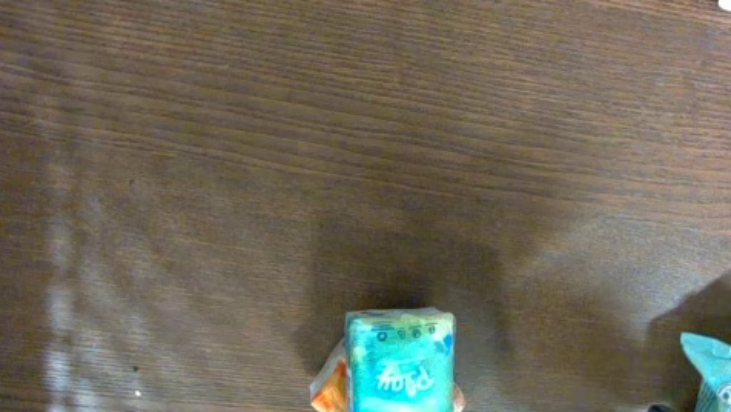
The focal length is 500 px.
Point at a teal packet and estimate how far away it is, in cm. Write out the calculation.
Pixel: (398, 338)
Opposite edges: (349, 390), (452, 390)
Apparent size = 452 - 349 = 103 px
Actual size ≈ 5.1 cm
Distance = focal length × actual size / apparent size = 500 × 5.1 / 103 = 24.8 cm
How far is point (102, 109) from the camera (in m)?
0.252
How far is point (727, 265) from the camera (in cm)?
28.7
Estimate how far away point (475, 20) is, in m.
0.250
